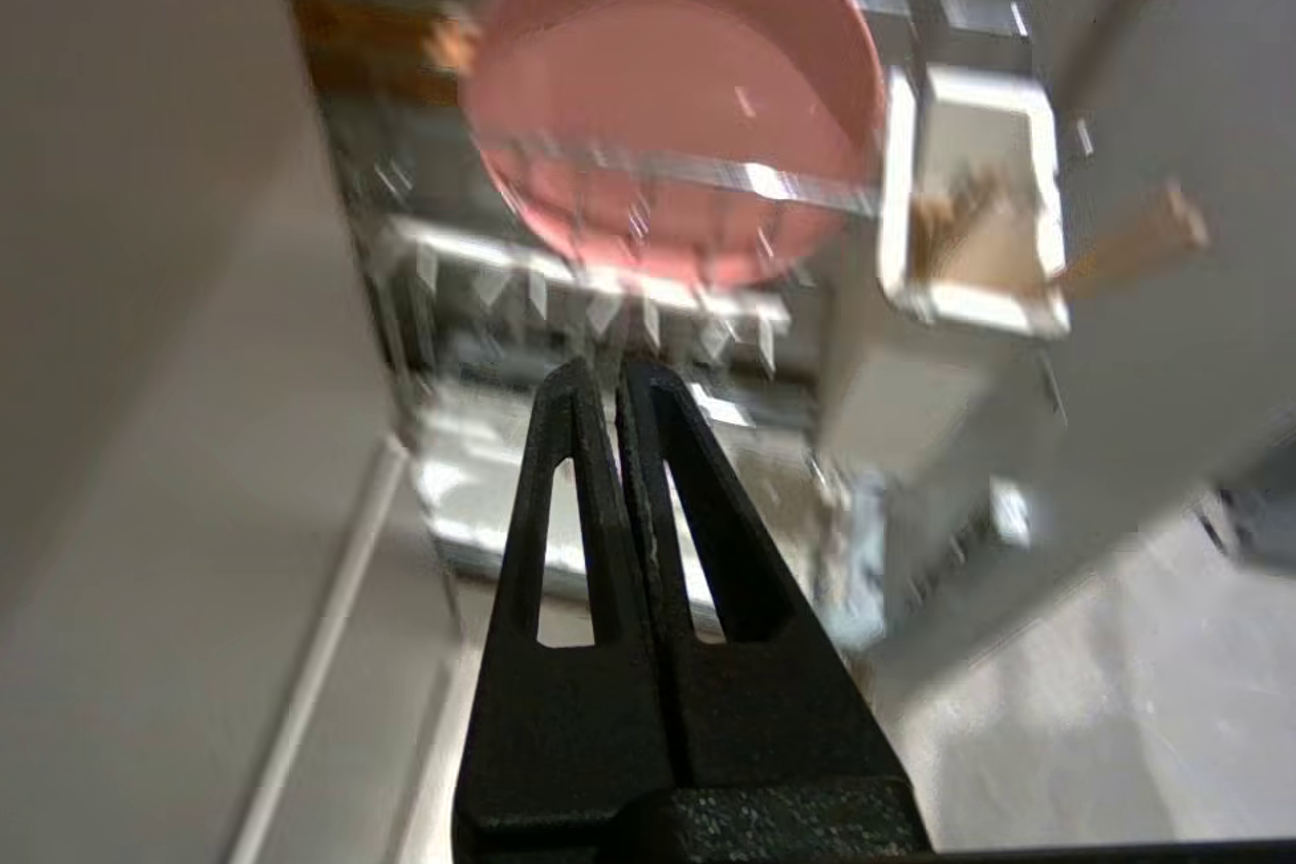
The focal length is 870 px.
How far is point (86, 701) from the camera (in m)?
0.27
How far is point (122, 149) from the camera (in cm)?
22.7
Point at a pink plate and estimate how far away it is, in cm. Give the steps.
Position in the image: (677, 45)
Edges: (464, 111), (882, 111)
Size in pixels = 882 - 464 = 418 px
Real size ≈ 20.2 cm
Distance = focal length * real size / size in pixels = 870 * 20.2 / 418 = 42.0 cm
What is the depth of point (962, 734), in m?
0.80
